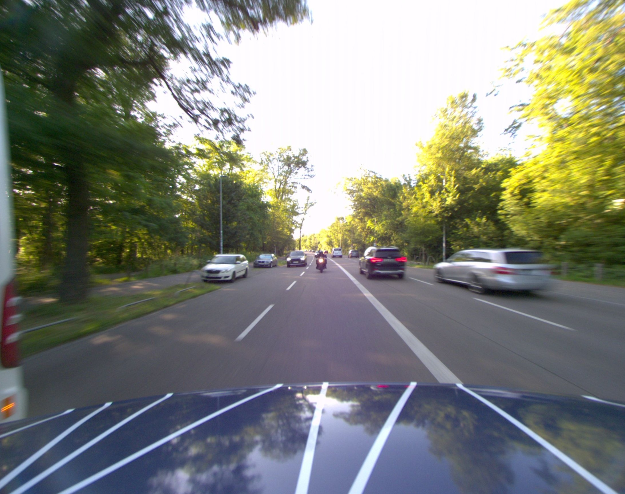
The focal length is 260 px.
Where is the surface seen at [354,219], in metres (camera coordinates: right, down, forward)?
(10.62, -6.92, 64.91)

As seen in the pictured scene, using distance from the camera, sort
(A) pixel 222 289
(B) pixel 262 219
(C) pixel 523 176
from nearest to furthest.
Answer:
(A) pixel 222 289, (C) pixel 523 176, (B) pixel 262 219

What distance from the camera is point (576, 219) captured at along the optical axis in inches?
614

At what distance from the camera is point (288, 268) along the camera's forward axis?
1000 inches

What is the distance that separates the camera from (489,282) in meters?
7.44

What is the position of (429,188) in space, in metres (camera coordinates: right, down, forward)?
(11.25, -5.63, 24.66)

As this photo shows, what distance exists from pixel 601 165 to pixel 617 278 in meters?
9.39

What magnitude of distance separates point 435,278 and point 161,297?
42.2ft

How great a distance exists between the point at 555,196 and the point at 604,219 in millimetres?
2501

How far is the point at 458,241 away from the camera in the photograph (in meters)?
22.4

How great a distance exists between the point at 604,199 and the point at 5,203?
78.8ft

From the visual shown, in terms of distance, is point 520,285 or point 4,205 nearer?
point 4,205

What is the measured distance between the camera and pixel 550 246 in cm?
1578

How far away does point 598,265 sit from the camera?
42.1 feet

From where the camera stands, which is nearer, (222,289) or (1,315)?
(1,315)

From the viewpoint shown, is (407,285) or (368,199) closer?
(407,285)

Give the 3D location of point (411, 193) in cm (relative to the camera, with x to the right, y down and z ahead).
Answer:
(995, -537, 2578)

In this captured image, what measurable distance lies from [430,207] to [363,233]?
37136mm

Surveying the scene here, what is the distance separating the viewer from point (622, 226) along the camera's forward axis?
42.1 ft

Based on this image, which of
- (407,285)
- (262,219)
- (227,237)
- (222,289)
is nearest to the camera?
(407,285)

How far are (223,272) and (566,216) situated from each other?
19440mm

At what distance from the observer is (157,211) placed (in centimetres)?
2195

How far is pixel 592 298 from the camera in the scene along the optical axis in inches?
215
